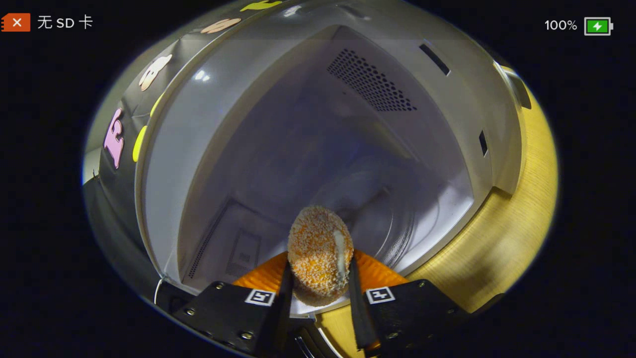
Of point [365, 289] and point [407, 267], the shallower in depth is point [365, 289].
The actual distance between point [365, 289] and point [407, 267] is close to 8 cm.
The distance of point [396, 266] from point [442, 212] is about 8 cm.
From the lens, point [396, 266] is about 13 cm away.
